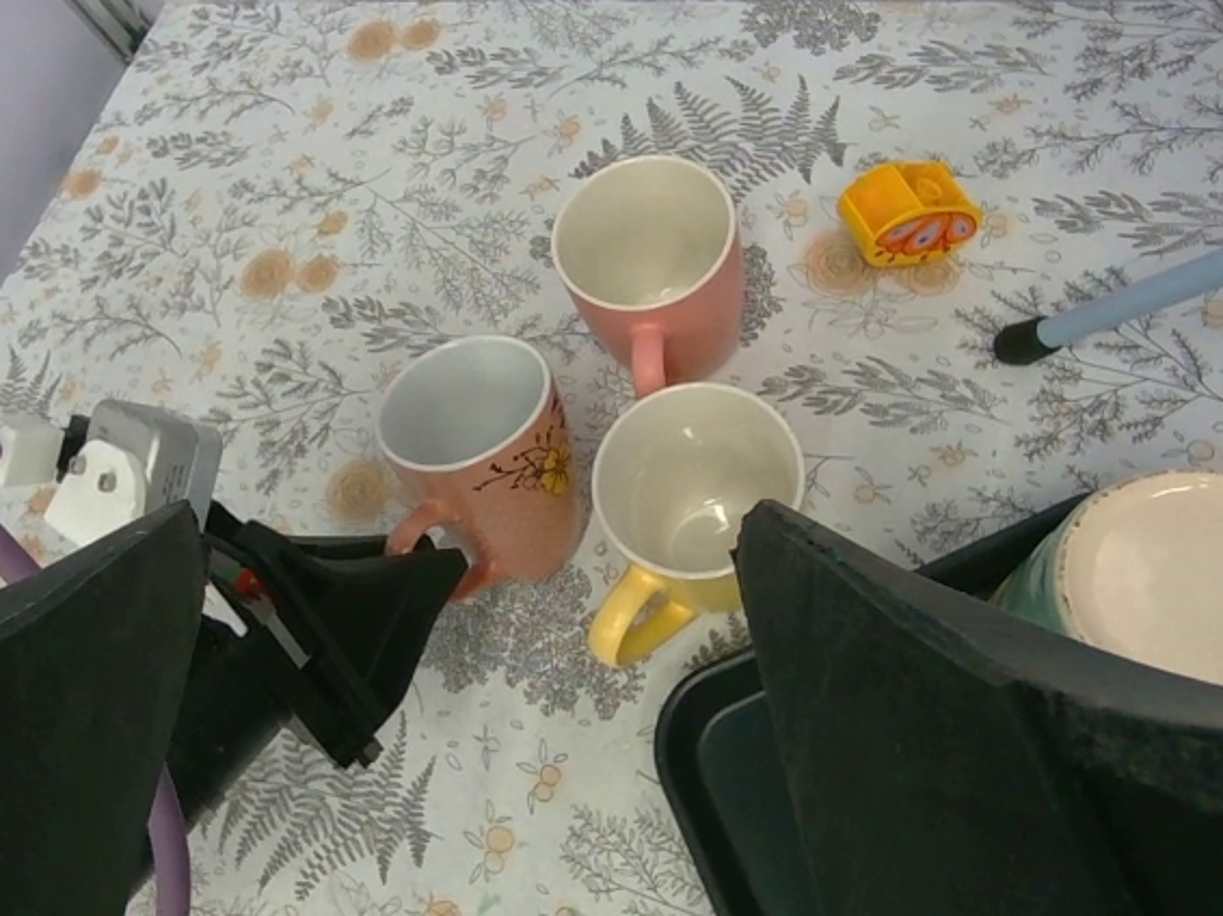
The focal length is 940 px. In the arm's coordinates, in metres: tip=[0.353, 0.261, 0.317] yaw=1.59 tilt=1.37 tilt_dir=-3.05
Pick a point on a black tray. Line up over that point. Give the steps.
Black tray: at (716, 733)
Where the gripper would land: (727, 756)
Offset right in the picture ≈ -0.004 m
Offset up in the picture ≈ 0.010 m
Picture right, in the arm's axes = (cos(yaw), sin(yaw)) = (cos(1.59), sin(1.59)) = (-0.019, 1.000)
Picture up, in the arm's axes = (-sin(yaw), cos(yaw)) = (-1.000, -0.019)
Move = offset right · picture right + offset up · picture up = -0.004 · (-0.019, 1.000) + 0.010 · (-1.000, -0.019) = (-0.010, -0.004) m
New position = tip + move = (0.353, 0.261) + (-0.010, -0.004) = (0.343, 0.257) m
Length of the move = √((-0.010)² + (-0.004)²) = 0.011 m
Lined up to begin with (within 0.02 m)? 0.011 < 0.02, so yes
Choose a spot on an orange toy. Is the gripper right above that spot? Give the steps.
Orange toy: at (906, 208)
Where the gripper would land: (727, 756)
Offset right in the picture ≈ 0.116 m
Offset up in the picture ≈ 0.228 m
Picture right, in the arm's axes = (cos(yaw), sin(yaw)) = (cos(1.59), sin(1.59)) = (-0.019, 1.000)
Picture up, in the arm's axes = (-sin(yaw), cos(yaw)) = (-1.000, -0.019)
Move = offset right · picture right + offset up · picture up = 0.116 · (-0.019, 1.000) + 0.228 · (-1.000, -0.019) = (-0.230, 0.112) m
New position = tip + move = (0.353, 0.261) + (-0.230, 0.112) = (0.123, 0.373) m
Length of the move = √((-0.230)² + 0.112²) = 0.256 m
Lined up (within 0.02 m)? 0.256 ≥ 0.02, so no
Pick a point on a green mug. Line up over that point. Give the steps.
Green mug: at (1193, 575)
Where the gripper would land: (727, 756)
Offset right in the picture ≈ 0.149 m
Offset up in the picture ≈ 0.025 m
Picture right, in the arm's axes = (cos(yaw), sin(yaw)) = (cos(1.59), sin(1.59)) = (-0.019, 1.000)
Picture up, in the arm's axes = (-sin(yaw), cos(yaw)) = (-1.000, -0.019)
Move = offset right · picture right + offset up · picture up = 0.149 · (-0.019, 1.000) + 0.025 · (-1.000, -0.019) = (-0.028, 0.149) m
New position = tip + move = (0.353, 0.261) + (-0.028, 0.149) = (0.325, 0.410) m
Length of the move = √((-0.028)² + 0.149²) = 0.152 m
Lined up to begin with (within 0.02 m)? 0.152 ≥ 0.02, so no
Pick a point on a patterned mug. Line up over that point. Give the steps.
Patterned mug: at (480, 500)
Where the gripper would land: (727, 756)
Offset right in the picture ≈ -0.077 m
Offset up in the picture ≈ 0.094 m
Picture right, in the arm's axes = (cos(yaw), sin(yaw)) = (cos(1.59), sin(1.59)) = (-0.019, 1.000)
Picture up, in the arm's axes = (-sin(yaw), cos(yaw)) = (-1.000, -0.019)
Move = offset right · picture right + offset up · picture up = -0.077 · (-0.019, 1.000) + 0.094 · (-1.000, -0.019) = (-0.093, -0.079) m
New position = tip + move = (0.353, 0.261) + (-0.093, -0.079) = (0.260, 0.182) m
Length of the move = √((-0.093)² + (-0.079)²) = 0.122 m
Lined up to begin with (within 0.02 m)? 0.122 ≥ 0.02, so no
